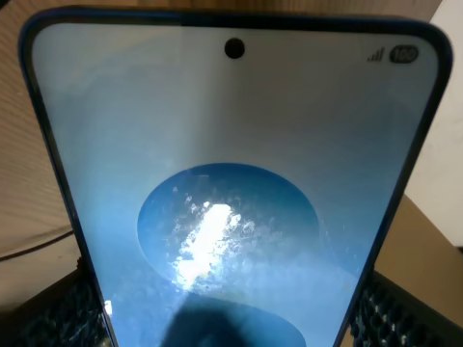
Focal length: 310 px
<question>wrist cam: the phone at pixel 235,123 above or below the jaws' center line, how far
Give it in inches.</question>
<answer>up: 2</answer>
